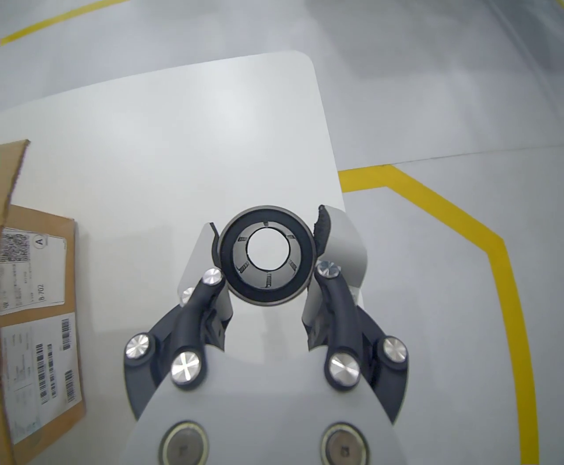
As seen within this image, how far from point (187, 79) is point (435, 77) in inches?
50.95

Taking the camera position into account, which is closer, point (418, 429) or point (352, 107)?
point (418, 429)

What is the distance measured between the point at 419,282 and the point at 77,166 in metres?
1.022

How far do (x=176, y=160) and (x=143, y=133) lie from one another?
6.2 cm

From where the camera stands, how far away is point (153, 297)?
0.235 m

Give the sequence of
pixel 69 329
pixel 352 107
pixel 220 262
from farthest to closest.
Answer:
pixel 352 107 → pixel 69 329 → pixel 220 262

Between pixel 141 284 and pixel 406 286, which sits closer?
pixel 141 284

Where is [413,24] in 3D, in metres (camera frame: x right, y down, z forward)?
(0.797, -1.125, 1.058)

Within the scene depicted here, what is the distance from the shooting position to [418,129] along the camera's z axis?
0.920m

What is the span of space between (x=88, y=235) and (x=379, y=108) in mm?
1152

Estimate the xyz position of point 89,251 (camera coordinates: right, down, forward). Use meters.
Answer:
(-0.221, 0.033, 0.245)

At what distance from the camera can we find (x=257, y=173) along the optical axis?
0.257 m

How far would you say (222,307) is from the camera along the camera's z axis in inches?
3.55

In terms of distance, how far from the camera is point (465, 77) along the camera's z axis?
977 mm

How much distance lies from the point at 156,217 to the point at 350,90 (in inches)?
42.91

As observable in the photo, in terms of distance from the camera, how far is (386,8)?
1.089 metres

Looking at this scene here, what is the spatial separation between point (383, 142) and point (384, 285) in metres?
0.616

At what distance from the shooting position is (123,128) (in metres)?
0.274

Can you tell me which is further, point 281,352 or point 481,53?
point 481,53

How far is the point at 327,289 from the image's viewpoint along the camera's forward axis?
3.04 inches

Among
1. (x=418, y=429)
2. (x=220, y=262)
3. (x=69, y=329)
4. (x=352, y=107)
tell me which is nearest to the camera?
(x=220, y=262)

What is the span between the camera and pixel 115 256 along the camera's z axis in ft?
0.801

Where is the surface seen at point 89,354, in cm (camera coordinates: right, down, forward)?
(-20.9, 15.0, 22.4)
